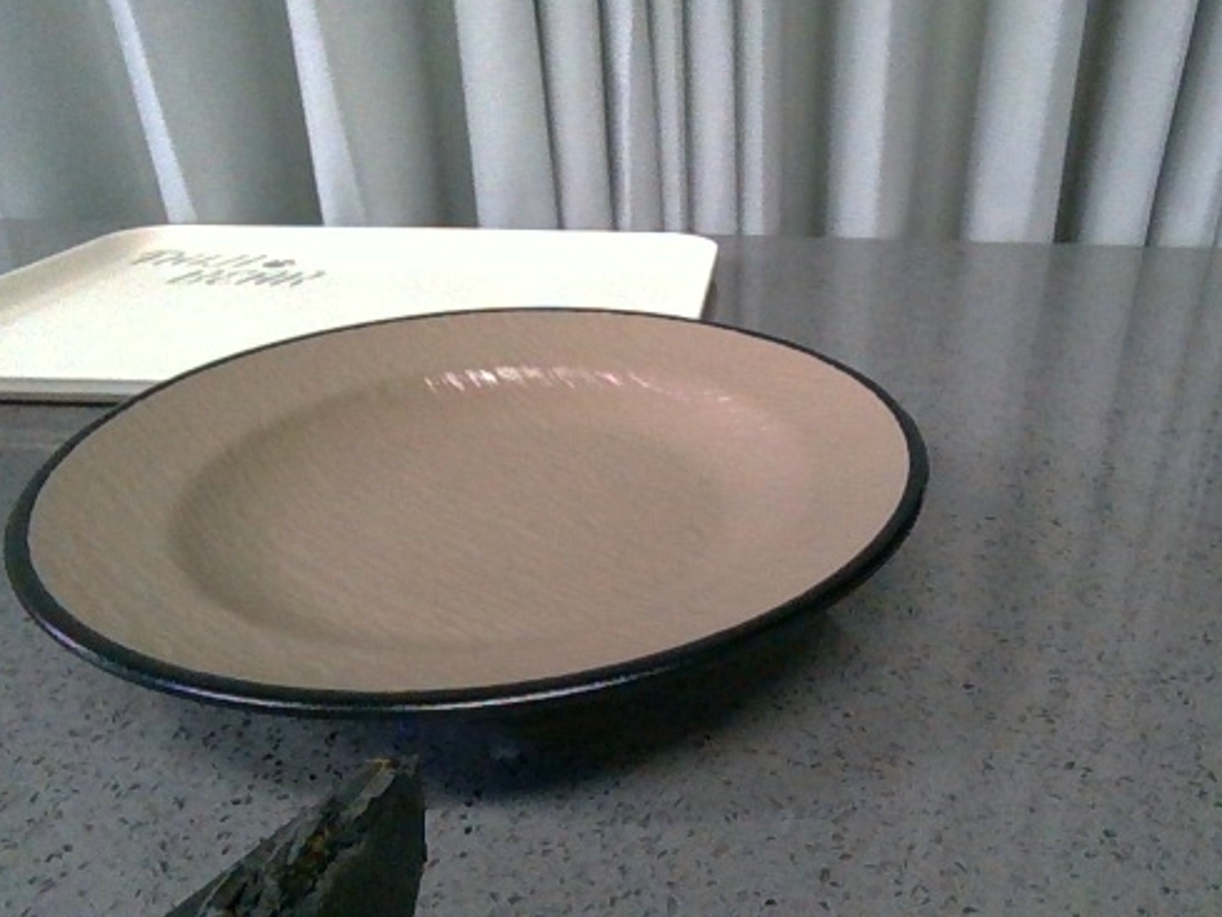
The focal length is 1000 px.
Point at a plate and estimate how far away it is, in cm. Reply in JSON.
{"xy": [478, 485], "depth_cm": 30.3}
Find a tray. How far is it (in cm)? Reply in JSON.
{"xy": [303, 288], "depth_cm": 55.4}
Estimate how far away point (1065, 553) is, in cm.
31.0
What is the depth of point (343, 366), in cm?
32.3
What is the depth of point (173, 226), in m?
0.679
